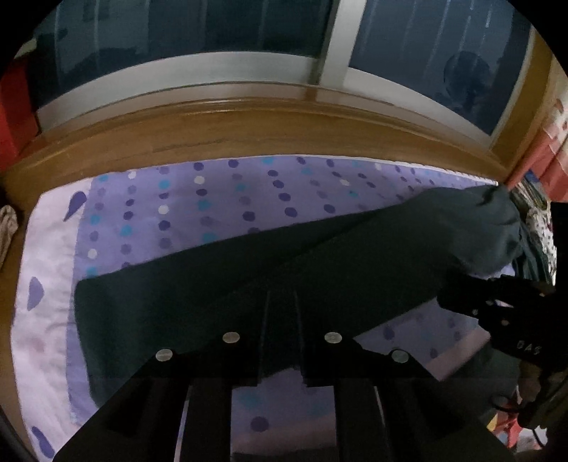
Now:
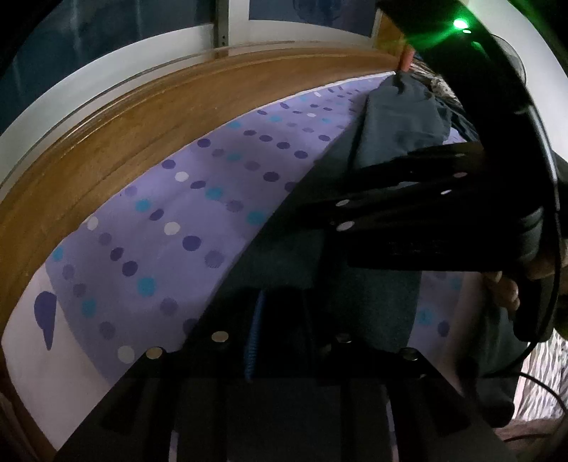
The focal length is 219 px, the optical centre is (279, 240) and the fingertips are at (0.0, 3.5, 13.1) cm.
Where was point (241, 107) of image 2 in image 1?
[285, 148]
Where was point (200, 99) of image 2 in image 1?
[247, 127]
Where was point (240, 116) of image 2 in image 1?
[279, 155]
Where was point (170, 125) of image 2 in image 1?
[213, 138]
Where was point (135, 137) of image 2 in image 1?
[185, 135]
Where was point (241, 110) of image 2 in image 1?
[284, 150]
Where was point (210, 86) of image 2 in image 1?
[261, 119]
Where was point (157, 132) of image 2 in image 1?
[202, 138]
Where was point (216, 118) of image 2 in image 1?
[257, 148]
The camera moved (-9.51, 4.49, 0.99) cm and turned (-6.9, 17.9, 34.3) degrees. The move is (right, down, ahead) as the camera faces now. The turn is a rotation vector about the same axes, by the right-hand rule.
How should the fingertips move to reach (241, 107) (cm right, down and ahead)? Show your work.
In image 1: (285, 148)
Lens distortion: large, but it has little effect on this depth
Without the rotation = (285, 148) rotated by (6.9, -17.9, -34.3) degrees = (146, 144)
Disparity in x = 146 - 241 = -95 px
Pixels from centre = 146 - 279 = -133 px
Depth = (focal length * move right - pixels from centre * move ahead) / disparity = (219 * (-9.51) - (-133) * 0.99) / (-95) = (-2082.69 - (-131.67)) / (-95) = -1951.02 / (-95) = 20.5 cm
Right of the camera ≈ -4.1 cm
Down from the camera ≈ -14.6 cm
Offset = (right, down, depth) - fingertips = (-4.1, -14.6, 20.5) - (0.0, 3.5, 13.1) = (-4.1, -18.1, 7.4) cm
Between the fingers? no
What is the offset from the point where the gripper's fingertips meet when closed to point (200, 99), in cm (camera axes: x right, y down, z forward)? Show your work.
In image 1: (247, 127)
Lens distortion: large, but it has little effect on this depth
Without the rotation = (247, 127) rotated by (6.9, -17.9, -34.3) degrees = (85, 142)
Disparity in x = 85 - 200 = -115 px
Pixels from centre = 85 - 279 = -194 px
Depth = (focal length * move right - pixels from centre * move ahead) / disparity = (219 * (-9.51) - (-194) * 0.99) / (-115) = (-2082.69 - (-192.06)) / (-115) = -1890.63 / (-115) = 16.4 cm
Right of the camera ≈ -7.3 cm
Down from the camera ≈ -13.2 cm
Offset = (right, down, depth) - fingertips = (-7.3, -13.2, 16.4) - (0.0, 3.5, 13.1) = (-7.3, -16.7, 3.3) cm
Between the fingers? no
